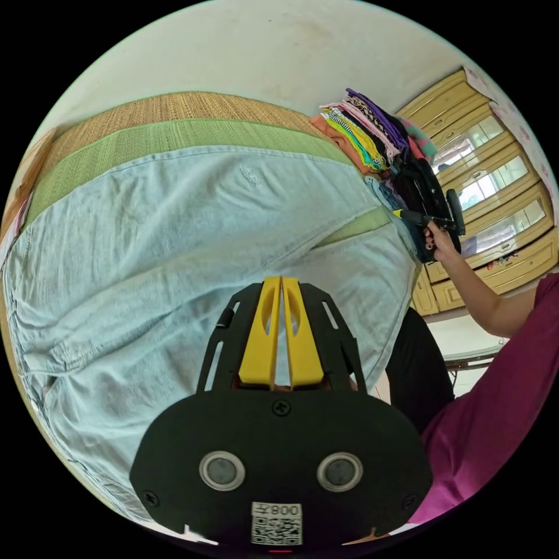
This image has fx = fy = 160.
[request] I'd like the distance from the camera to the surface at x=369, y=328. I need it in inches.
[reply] 15.5 in, roughly.
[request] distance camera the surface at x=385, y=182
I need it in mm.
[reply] Maybe 685 mm.
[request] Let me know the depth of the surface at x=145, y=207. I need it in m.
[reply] Close to 0.215 m.
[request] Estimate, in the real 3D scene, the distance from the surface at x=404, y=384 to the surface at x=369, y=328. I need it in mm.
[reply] It's about 352 mm.
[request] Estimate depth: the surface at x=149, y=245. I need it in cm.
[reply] It's roughly 21.3 cm from the lens.
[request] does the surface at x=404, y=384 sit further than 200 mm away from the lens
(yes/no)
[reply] Yes
